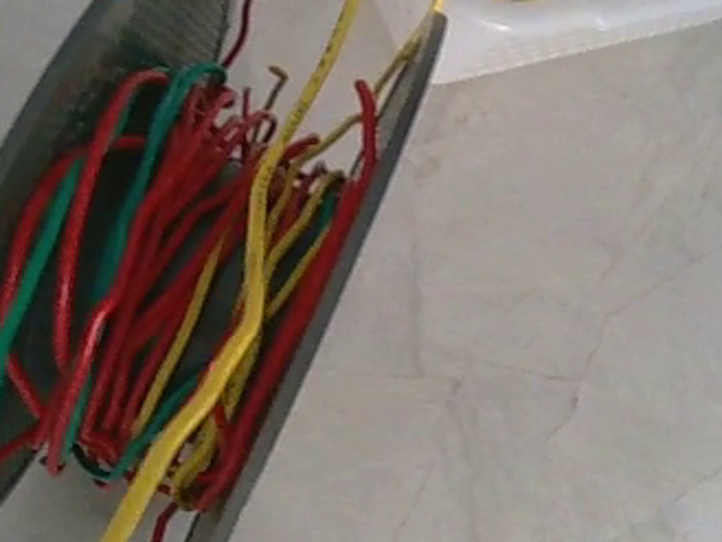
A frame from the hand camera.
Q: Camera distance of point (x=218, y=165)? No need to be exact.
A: about 7 inches
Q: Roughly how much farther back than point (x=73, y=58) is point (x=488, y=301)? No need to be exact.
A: about 9 inches
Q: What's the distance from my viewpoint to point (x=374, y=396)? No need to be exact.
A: about 14 inches
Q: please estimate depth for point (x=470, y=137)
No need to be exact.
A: about 16 inches
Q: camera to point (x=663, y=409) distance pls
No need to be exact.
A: about 15 inches
